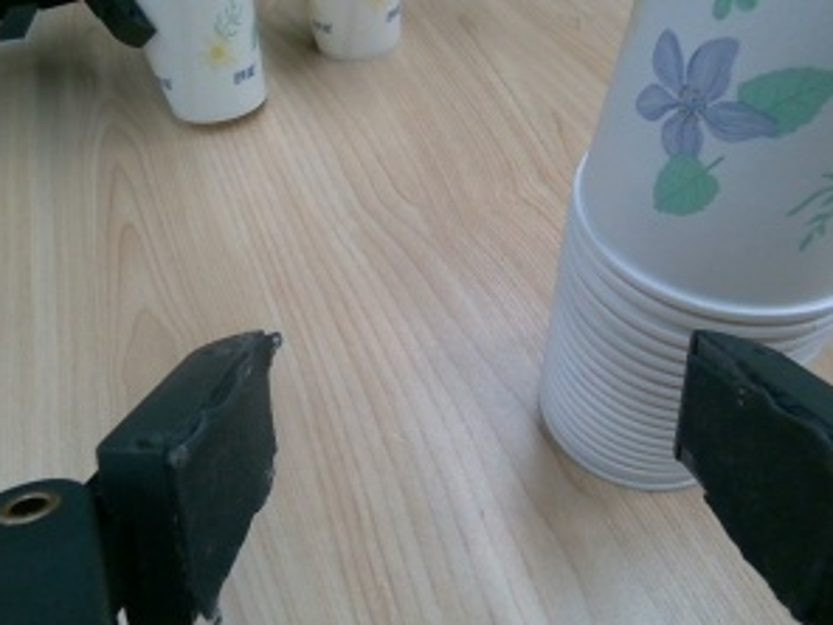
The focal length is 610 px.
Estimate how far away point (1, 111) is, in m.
0.362
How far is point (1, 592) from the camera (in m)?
0.053
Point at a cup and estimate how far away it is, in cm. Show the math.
Position in the image: (201, 49)
Edges: (151, 63), (261, 56)
Size in pixels = √((261 - 151)² + (63 - 56)²) = 110 px
Actual size ≈ 5.6 cm
Distance from the camera = focal length · actual size / size in pixels = 610 · 5.6 / 110 = 31.1 cm
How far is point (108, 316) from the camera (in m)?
0.264
